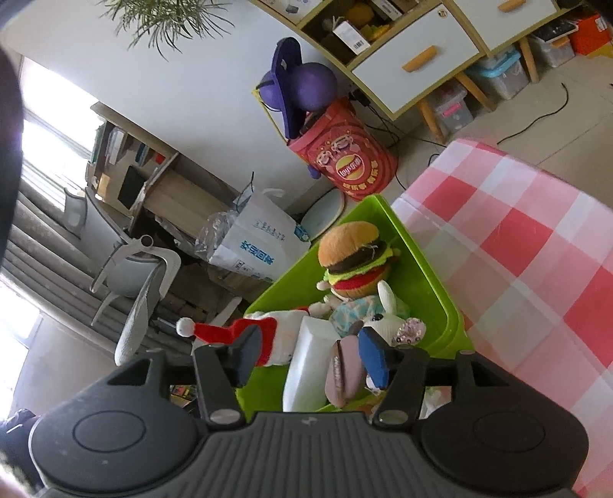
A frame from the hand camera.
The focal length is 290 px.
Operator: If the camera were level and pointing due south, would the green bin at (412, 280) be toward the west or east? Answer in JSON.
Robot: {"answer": "west"}
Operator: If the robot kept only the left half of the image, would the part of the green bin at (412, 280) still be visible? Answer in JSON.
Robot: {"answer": "no"}
